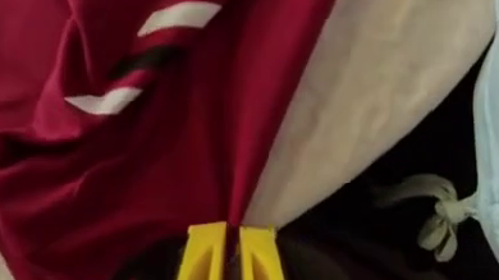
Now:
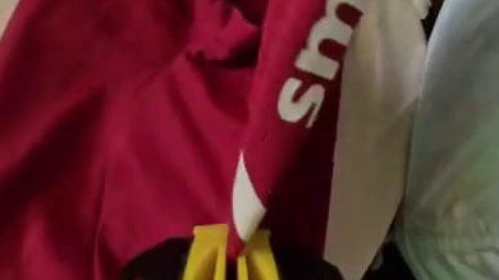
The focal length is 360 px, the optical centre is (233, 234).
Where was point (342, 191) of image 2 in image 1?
[348, 43]
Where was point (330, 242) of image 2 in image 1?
[310, 102]
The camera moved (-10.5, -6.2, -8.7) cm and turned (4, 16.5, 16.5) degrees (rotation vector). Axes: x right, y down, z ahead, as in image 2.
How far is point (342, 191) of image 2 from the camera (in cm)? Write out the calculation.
Same point in image 1: (348, 43)
Lens distortion: too large to triangulate
Depth by eye: about 27.3 cm
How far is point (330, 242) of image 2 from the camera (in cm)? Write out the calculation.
Same point in image 1: (310, 102)
Lens distortion: too large to triangulate
Depth by eye: about 26.8 cm
